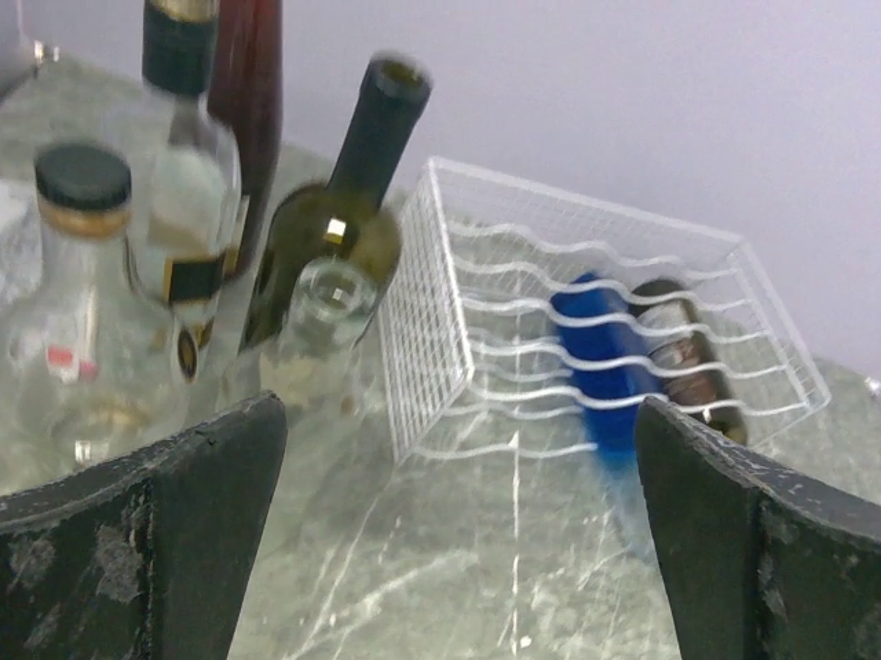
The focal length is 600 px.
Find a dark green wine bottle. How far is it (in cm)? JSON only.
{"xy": [332, 220], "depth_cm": 30.7}
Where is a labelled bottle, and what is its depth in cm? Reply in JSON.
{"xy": [684, 351], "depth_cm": 60.4}
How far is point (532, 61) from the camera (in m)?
0.568
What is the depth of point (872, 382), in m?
0.910
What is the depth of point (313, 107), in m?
0.610
